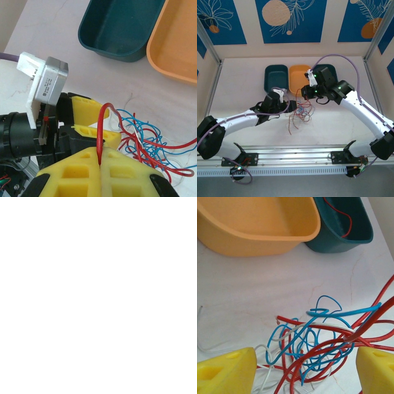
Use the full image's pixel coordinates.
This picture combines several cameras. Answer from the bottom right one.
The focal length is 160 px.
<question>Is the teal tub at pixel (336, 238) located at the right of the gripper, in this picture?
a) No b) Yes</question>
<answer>b)</answer>
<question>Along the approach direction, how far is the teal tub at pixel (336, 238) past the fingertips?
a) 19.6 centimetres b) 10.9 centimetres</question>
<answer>a)</answer>
